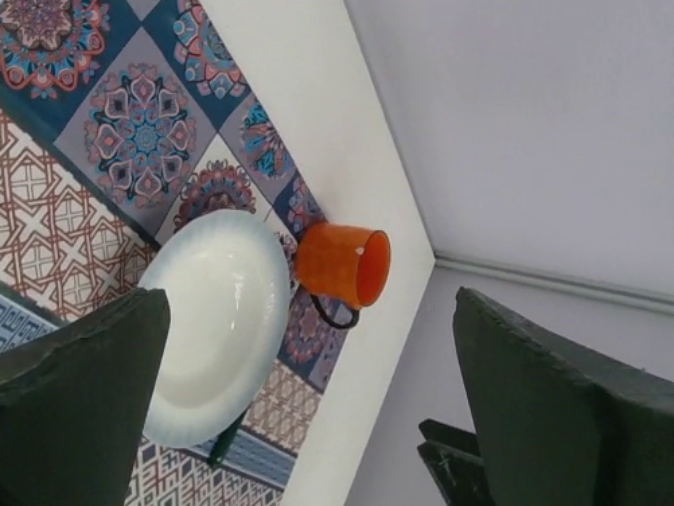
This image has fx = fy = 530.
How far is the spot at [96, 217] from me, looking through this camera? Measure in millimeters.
375 millimeters
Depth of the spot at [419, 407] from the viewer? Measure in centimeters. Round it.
98 centimeters
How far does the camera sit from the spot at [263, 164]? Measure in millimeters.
532 millimeters
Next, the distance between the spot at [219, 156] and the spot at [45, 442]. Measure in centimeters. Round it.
42 centimeters
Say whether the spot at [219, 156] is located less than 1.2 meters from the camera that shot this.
yes
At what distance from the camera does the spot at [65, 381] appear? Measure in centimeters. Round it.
9 centimeters
